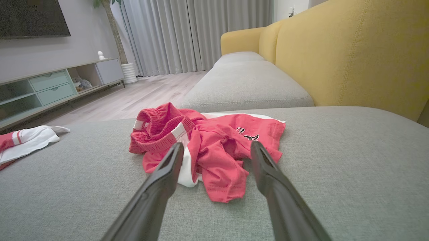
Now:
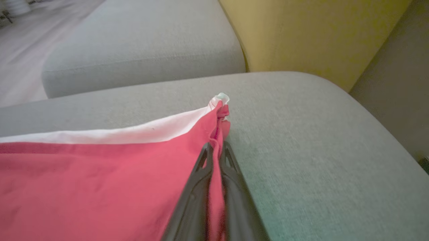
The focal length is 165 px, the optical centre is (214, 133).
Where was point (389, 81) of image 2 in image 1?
out of view
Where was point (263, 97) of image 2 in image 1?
[343, 114]
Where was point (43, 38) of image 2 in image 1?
[145, 97]
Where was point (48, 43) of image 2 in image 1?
[149, 100]
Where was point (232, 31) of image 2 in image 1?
[304, 88]
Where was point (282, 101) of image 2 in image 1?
[356, 116]
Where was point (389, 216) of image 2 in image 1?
out of view
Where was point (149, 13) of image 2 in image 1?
[241, 79]
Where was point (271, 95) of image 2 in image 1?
[348, 113]
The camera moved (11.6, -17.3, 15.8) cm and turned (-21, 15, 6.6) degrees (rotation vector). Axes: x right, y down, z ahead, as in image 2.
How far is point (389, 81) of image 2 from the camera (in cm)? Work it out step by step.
In image 1: out of view, so can't triangulate
Estimated depth ≈ 39.9 cm
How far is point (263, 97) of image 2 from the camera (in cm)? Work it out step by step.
In image 1: (343, 114)
Lens distortion: small
Without the rotation = (343, 114) rotated by (21, -15, -6.6) degrees = (289, 43)
Disparity in y = 43 - 97 = -54 px
Pixels from centre = 43 - 133 = -90 px
Depth = (focal length × move down - pixels from centre × move ahead) / disparity = (165 × (-17.3) - (-90) × 15.8) / (-54) = (-2854.5 - (-1422)) / (-54) = -1432.5 / (-54) = 26.5 cm
